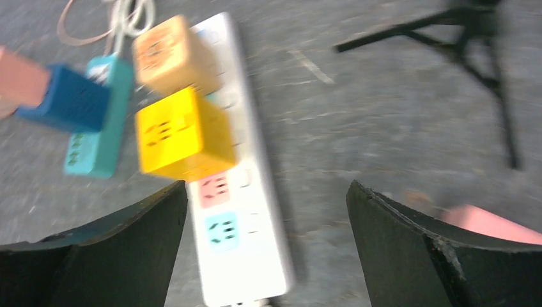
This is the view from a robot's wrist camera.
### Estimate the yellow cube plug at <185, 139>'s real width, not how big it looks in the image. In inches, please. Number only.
3.2

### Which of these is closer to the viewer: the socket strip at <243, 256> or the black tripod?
black tripod

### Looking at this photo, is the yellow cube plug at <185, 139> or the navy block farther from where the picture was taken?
navy block

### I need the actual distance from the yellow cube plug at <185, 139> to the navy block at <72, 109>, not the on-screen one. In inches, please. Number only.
6.7

